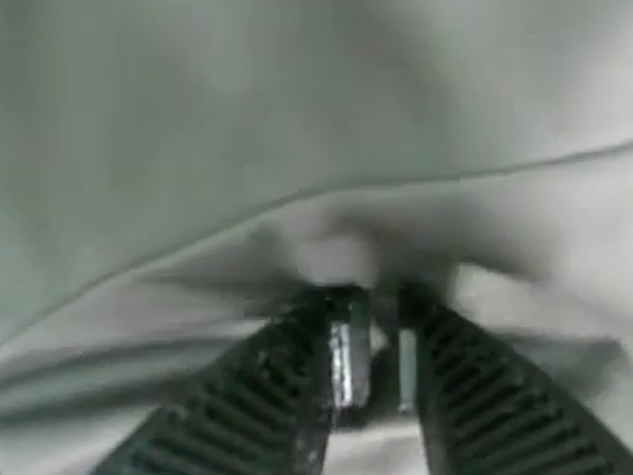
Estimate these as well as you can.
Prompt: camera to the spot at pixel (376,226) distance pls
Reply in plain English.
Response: Looks like 4.7 inches.

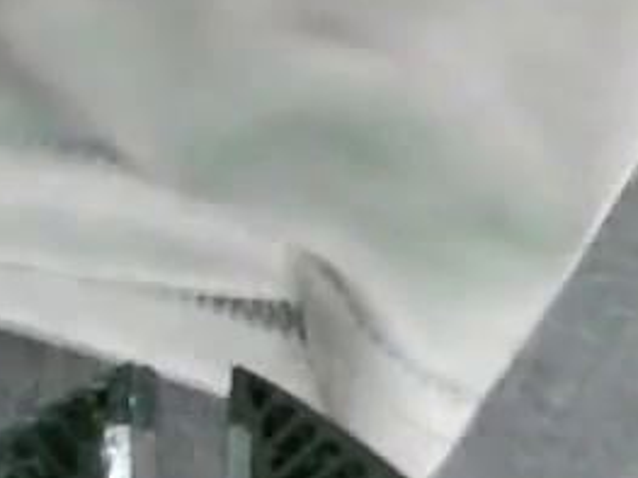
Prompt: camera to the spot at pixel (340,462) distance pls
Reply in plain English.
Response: Looks like 4.4 inches.

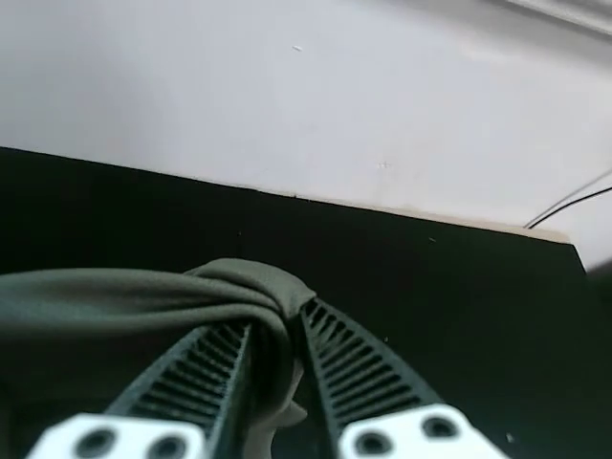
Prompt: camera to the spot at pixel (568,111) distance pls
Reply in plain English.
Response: Looks like 17.1 inches.

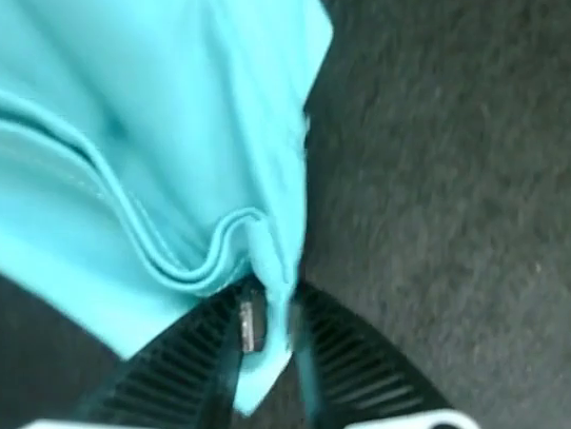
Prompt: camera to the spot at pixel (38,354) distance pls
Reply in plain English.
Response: Looks like 6.0 inches.

